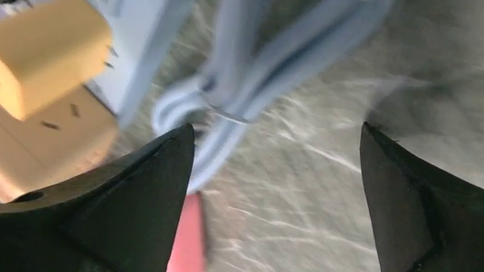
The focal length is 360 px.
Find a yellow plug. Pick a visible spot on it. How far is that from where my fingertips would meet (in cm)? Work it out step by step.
Where the fingertips would meet: at (275, 135), depth ≈ 14.9 cm
Yellow plug: at (48, 48), depth ≈ 14.2 cm
Forward = object depth − fingertip depth = 14.2 − 14.9 = -0.7 cm
Right of the fingertips ≈ -9.0 cm
Down from the fingertips ≈ -3.5 cm
Distance = √(forward² + right² + down²) = √((-0.7)² + (-9.0)² + (-3.5)²) = 9.7 cm
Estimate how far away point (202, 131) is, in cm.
20.5
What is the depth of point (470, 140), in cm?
12.5
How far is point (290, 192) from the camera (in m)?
0.199
